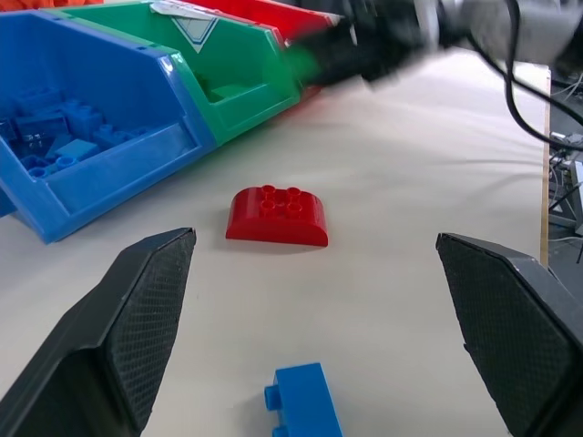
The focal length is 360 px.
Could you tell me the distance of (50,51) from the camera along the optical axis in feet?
0.85

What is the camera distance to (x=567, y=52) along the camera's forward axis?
0.930 ft

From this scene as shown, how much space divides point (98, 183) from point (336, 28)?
20.7cm

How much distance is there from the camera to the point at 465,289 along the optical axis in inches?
3.43

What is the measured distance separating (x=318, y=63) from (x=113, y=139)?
0.549ft

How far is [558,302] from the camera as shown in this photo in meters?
0.06

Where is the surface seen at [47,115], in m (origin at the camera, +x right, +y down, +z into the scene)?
(-0.182, -0.078, 0.263)

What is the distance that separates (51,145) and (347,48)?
228 mm

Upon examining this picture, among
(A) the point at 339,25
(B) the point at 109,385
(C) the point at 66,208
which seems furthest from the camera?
(A) the point at 339,25

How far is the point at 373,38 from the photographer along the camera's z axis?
0.871 ft

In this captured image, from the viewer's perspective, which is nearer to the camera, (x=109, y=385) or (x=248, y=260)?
(x=109, y=385)

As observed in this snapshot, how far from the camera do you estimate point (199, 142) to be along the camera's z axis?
236 millimetres

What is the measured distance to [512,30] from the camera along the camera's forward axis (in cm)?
27.4

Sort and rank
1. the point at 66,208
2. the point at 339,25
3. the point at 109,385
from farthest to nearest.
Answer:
1. the point at 339,25
2. the point at 66,208
3. the point at 109,385

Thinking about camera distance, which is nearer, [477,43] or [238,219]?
[238,219]

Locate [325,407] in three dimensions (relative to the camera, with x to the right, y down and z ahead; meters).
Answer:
(0.013, 0.070, 0.133)

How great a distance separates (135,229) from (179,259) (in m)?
0.14

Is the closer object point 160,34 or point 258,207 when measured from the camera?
point 258,207

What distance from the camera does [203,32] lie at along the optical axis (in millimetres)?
345

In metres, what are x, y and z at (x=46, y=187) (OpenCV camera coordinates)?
(-0.116, -0.015, 0.168)

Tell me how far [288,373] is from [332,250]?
0.305ft

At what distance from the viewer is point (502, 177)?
30.9cm

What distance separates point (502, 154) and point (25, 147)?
40.3cm
